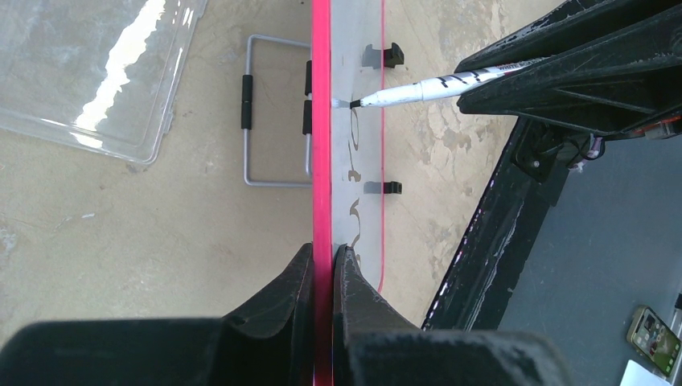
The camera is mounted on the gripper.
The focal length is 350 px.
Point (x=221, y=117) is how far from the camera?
0.339 m
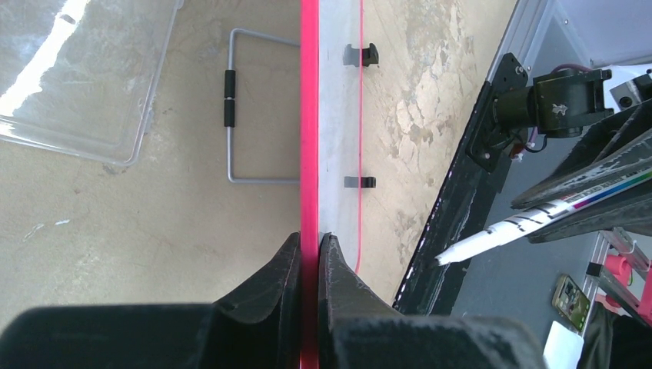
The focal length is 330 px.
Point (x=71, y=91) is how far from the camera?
0.263 m
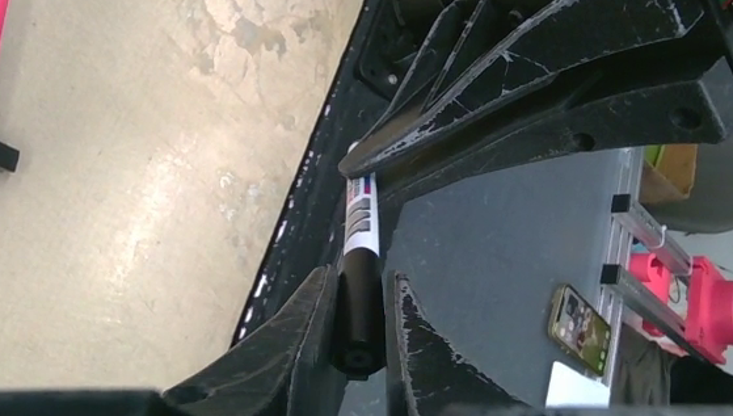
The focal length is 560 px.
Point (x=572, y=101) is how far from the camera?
0.164 m
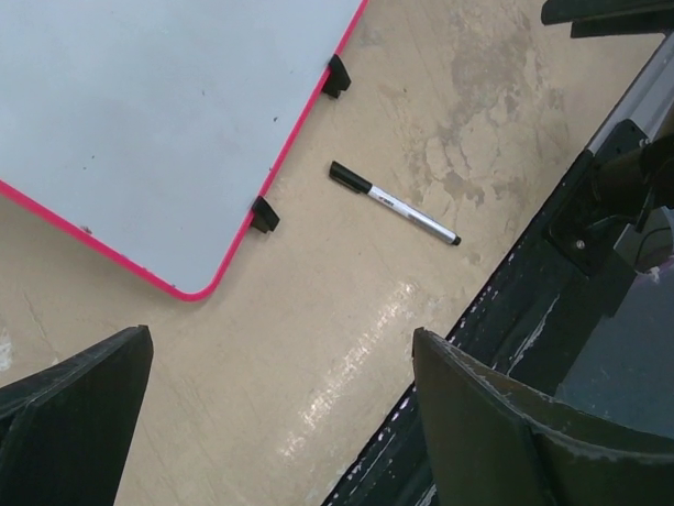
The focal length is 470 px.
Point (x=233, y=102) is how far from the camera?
0.344 m
